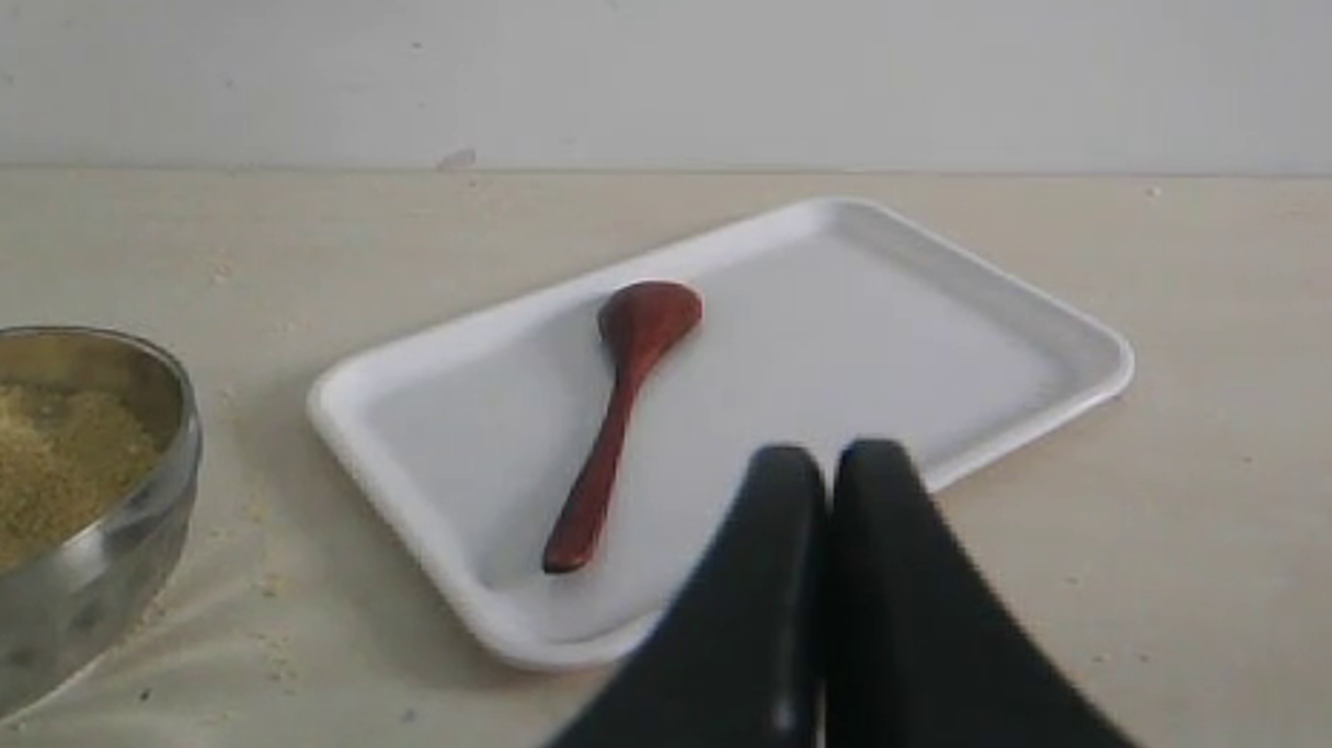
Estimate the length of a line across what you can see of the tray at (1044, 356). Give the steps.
True size ≈ 26.5 cm
Opposite edges: (401, 538), (1058, 299)
Size in pixels = √((1058 − 401)² + (538 − 299)²) = 699 px
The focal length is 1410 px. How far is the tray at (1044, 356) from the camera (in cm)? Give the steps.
Distance from the camera = focal length × true size / size in pixels = 1410 × 26.5 / 699 = 53.5 cm
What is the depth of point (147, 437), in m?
0.43
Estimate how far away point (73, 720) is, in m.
0.39
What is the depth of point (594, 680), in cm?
39.8
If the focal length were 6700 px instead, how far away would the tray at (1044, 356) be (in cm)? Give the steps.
Distance from the camera = focal length × true size / size in pixels = 6700 × 26.5 / 699 = 254.0 cm
